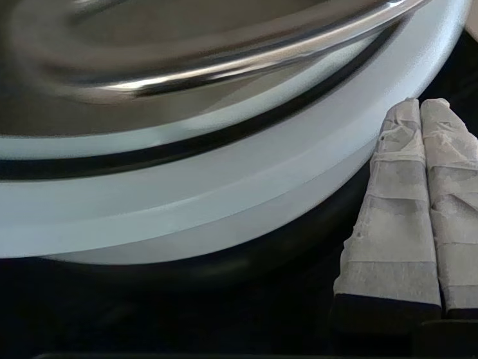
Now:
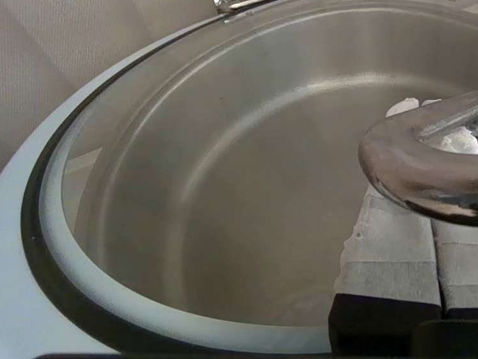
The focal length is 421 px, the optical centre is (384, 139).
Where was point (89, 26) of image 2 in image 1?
out of view
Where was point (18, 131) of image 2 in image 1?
out of view
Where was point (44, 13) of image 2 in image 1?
out of view
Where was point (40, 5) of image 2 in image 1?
out of view
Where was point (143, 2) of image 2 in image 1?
out of view
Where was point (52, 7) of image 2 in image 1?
out of view
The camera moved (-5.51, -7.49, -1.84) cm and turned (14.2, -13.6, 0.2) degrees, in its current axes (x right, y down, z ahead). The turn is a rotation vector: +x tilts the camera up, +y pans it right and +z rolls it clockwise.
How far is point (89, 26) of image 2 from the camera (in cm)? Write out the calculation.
In image 1: out of view, so can't triangulate
Depth ~ 34.0 cm
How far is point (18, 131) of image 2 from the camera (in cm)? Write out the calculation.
In image 1: out of view, so can't triangulate
Depth ~ 36.5 cm
